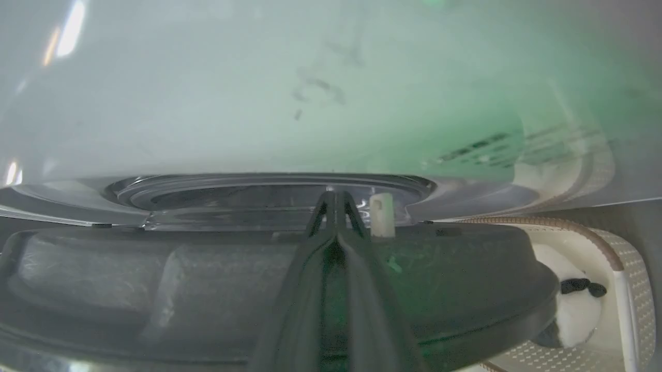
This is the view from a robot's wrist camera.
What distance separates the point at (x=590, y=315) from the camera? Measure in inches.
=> 13.3 in.
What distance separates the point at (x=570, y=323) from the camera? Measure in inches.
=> 13.1 in.
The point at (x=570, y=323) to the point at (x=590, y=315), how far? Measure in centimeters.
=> That's roughly 3.6 cm.
